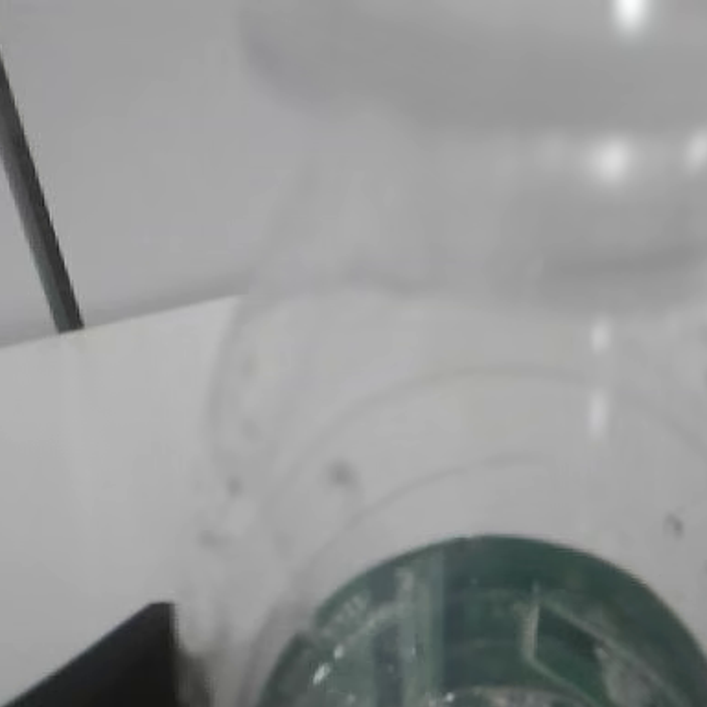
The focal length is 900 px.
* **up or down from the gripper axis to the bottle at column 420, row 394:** down
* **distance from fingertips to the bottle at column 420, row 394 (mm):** 158
